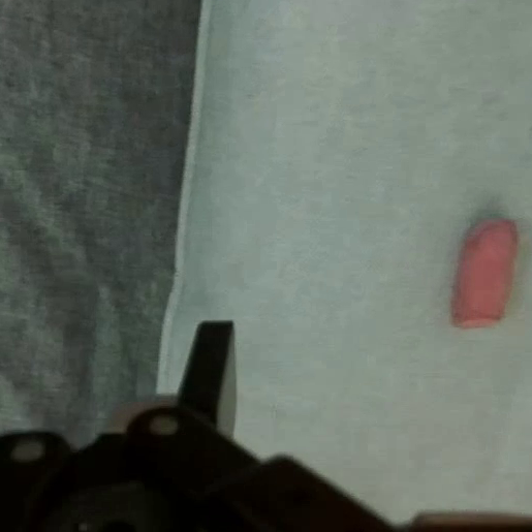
**Question:** Longest side of the eraser located at (486, 273) — how long? Roughly is fine.
**Answer:** 57 millimetres

**Question:** Check whether the width of the eraser located at (486, 273) is under 12 millimetres.
**Answer:** No

**Question:** Roughly how far is the eraser located at (486, 273) from the pale grey pillow located at (335, 117) in the actual scene? Roughly is fine.
**Answer:** 103 millimetres

